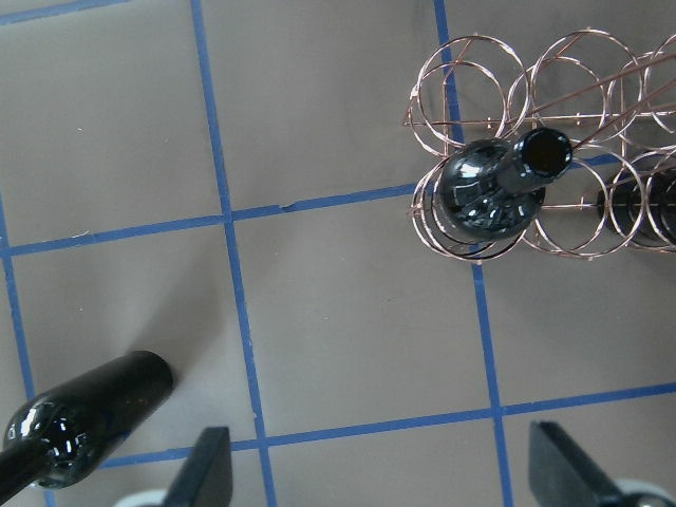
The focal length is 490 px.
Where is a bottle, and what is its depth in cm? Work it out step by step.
Location: (64, 432)
Endpoints: (61, 385), (98, 464)
Apparent size = sqrt((98 - 61)^2 + (464 - 385)^2) = 87 px
True size ≈ 6.8 cm
Distance = focal length * true size / apparent size = 490 * 6.8 / 87 = 38.3 cm
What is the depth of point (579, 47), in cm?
48.1
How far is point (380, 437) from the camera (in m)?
0.506
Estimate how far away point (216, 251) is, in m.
0.504
